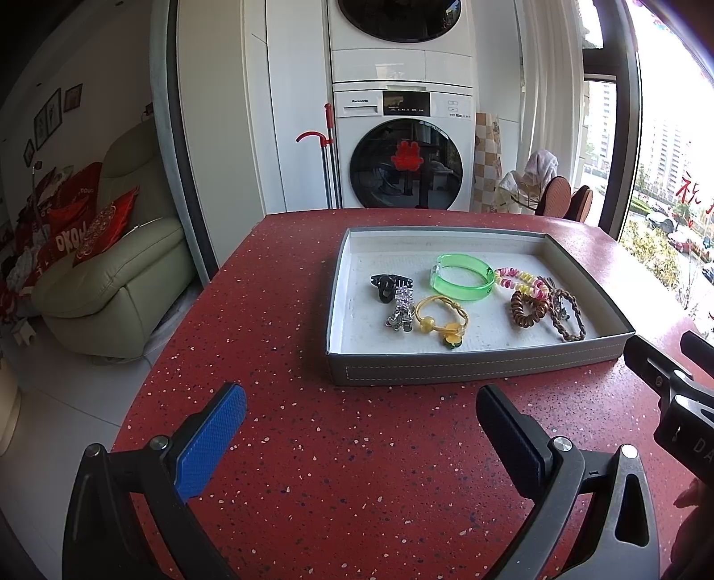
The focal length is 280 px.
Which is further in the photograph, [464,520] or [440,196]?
[440,196]

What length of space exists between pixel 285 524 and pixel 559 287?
358mm

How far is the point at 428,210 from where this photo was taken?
18.83 inches

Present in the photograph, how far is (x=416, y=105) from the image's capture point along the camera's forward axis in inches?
34.66

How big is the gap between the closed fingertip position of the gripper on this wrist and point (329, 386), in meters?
0.08

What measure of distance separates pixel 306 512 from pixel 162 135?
1.15m

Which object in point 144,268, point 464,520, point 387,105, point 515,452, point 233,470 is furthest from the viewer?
point 387,105

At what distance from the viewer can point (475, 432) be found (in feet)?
0.52

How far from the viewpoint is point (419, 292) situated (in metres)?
0.28

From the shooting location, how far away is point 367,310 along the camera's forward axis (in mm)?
261

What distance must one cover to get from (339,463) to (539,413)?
0.15 m

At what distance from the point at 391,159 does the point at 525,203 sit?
1.877 ft

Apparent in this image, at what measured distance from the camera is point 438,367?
17.8cm

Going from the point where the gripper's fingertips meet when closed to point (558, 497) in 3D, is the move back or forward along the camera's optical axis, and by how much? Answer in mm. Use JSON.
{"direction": "back", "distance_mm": 89}

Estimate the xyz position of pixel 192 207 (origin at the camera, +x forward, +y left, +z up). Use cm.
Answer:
(86.2, 64.0, 37.4)

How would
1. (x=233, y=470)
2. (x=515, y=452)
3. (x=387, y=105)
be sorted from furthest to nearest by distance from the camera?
(x=387, y=105), (x=233, y=470), (x=515, y=452)

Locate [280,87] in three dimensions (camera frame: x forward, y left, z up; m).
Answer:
(0.838, 0.330, 0.900)

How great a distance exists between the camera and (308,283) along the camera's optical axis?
0.31 m

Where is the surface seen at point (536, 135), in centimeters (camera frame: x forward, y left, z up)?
(83.6, -76.0, 73.2)

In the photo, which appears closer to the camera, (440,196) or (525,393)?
(525,393)

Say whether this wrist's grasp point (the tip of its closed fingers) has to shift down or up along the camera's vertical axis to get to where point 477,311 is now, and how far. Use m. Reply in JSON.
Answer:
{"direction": "up", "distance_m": 0.029}

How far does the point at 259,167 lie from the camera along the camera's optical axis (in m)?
0.81

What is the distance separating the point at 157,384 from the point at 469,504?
270 millimetres

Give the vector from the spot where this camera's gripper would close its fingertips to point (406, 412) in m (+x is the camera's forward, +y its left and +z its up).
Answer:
(0.047, -0.032, -0.039)

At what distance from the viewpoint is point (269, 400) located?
0.625ft

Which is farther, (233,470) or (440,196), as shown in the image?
(440,196)

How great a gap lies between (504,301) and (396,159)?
3.201 ft
